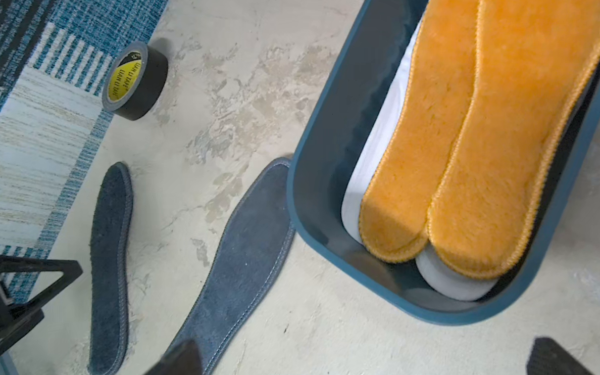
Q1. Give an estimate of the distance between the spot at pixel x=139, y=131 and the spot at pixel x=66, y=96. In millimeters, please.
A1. 186

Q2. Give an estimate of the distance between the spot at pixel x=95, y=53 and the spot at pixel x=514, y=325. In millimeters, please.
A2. 711

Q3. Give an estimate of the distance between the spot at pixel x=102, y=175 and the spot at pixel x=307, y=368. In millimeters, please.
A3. 444

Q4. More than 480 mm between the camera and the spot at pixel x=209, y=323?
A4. no

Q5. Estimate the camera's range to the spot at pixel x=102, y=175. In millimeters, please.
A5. 573

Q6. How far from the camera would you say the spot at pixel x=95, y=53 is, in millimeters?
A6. 642

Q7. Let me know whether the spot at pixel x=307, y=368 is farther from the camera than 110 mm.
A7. yes

